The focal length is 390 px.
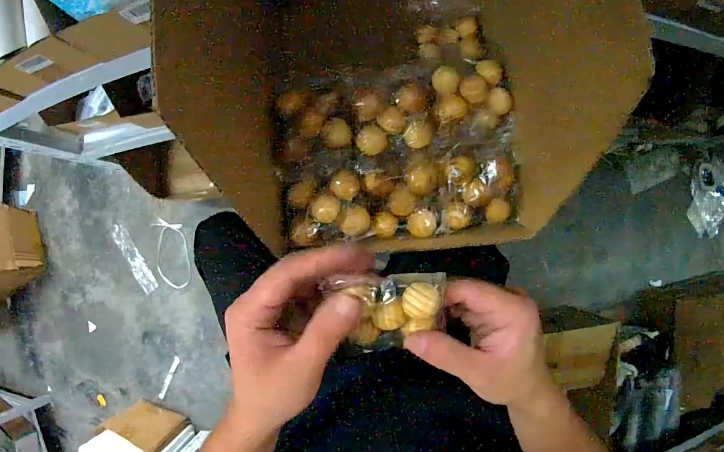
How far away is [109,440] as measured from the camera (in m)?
0.752

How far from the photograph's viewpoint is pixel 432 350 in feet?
0.753

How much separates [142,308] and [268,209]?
1.000m

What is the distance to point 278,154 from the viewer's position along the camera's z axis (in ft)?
0.972

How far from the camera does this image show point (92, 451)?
71.8 centimetres

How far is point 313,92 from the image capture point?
29.5 cm

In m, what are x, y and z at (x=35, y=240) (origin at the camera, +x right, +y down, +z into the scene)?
(-1.199, 0.037, 1.038)

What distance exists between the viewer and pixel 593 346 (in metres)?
0.751

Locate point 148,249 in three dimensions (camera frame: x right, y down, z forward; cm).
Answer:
(-66.9, 6.9, 107.4)

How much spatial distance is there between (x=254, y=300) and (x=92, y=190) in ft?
3.992

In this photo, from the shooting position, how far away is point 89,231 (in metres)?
1.051

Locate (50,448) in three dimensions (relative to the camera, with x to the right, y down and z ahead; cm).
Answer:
(-126.2, 89.6, 97.7)

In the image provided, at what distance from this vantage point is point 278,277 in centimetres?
21.6

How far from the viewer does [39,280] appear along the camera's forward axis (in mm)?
1000
